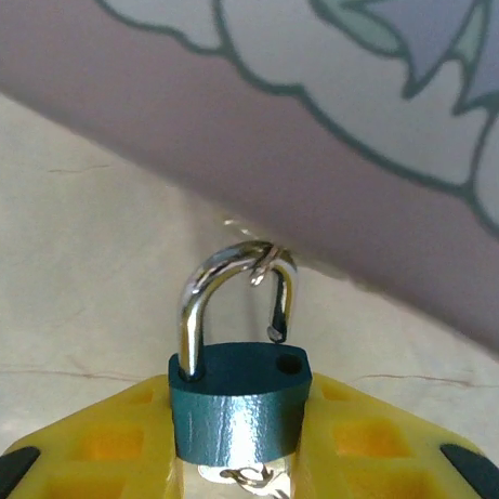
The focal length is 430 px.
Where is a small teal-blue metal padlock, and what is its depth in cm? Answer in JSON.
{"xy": [238, 393], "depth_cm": 7.2}
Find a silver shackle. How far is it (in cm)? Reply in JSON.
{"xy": [260, 258], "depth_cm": 8.7}
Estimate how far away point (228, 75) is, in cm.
10.9
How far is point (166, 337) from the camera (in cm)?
11.0
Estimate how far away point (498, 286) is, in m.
0.105
